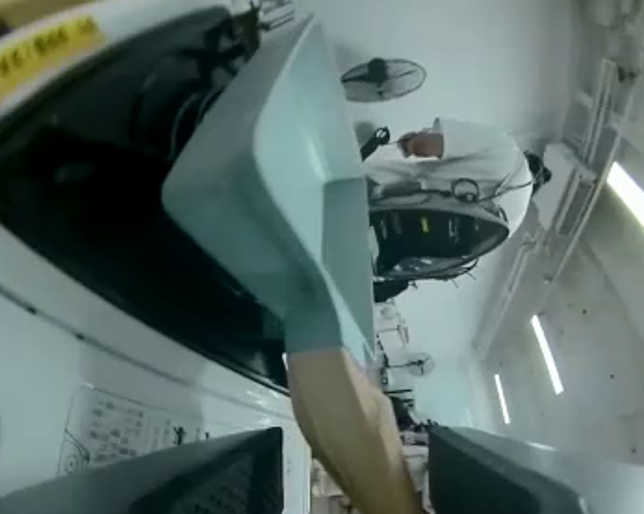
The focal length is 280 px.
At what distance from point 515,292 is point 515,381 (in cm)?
288.3

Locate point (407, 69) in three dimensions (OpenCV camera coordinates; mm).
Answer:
(656, -1562, 2066)

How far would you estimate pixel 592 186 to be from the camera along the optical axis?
1.988 m

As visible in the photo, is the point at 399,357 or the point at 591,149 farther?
the point at 399,357

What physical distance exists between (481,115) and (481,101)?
16.0 centimetres

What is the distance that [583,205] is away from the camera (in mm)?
2181

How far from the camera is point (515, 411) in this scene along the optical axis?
4729mm

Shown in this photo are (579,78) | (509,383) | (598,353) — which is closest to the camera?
(579,78)

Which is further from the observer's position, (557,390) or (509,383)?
(509,383)

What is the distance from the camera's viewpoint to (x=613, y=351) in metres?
2.307

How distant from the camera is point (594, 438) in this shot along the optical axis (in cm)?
242.4

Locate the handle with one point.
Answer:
(372, 459)

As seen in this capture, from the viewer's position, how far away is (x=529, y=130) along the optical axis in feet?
8.225

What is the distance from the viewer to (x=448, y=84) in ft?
7.720

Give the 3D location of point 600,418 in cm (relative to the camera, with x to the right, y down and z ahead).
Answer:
(388.3, 215.1, 239.1)

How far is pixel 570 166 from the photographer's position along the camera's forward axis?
7.080 ft

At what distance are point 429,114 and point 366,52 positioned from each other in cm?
85.3

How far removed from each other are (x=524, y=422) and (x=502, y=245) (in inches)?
164.94
